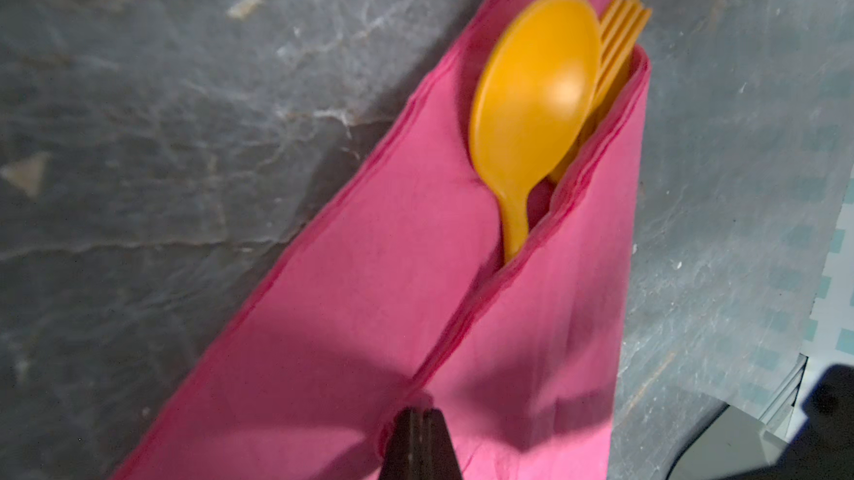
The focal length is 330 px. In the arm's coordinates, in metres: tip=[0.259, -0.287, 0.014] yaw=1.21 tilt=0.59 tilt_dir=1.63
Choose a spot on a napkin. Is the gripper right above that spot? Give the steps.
Napkin: at (349, 316)
Spot straight below the gripper: (407, 420)
Offset right in the image ≈ -0.017 m
Offset up in the image ≈ 0.037 m
Image right, in the arm's axes = (cos(yaw), sin(yaw)) = (cos(1.21), sin(1.21)) = (0.353, 0.936)
Image up, in the arm's axes = (-sin(yaw), cos(yaw)) = (-0.936, 0.353)
Move = offset right × image right + offset up × image up = -0.017 × (0.353, 0.936) + 0.037 × (-0.936, 0.353) = (-0.041, -0.003) m
Target = tip + move = (0.259, -0.287) + (-0.041, -0.003) = (0.218, -0.290) m
Length of the move = √((-0.041)² + (-0.003)²) = 0.041 m
Lined up (within 0.02 m)? 0.041 ≥ 0.02, so no
